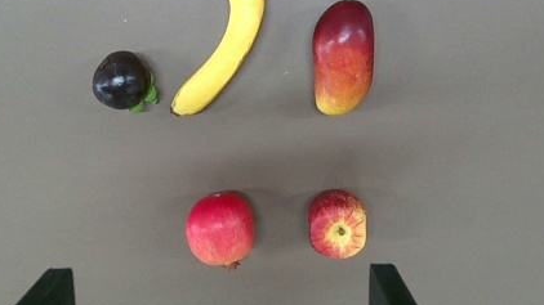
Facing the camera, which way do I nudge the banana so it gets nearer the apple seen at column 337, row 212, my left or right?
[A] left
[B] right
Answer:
[A]
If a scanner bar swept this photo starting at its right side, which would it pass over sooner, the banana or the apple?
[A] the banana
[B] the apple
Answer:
[B]
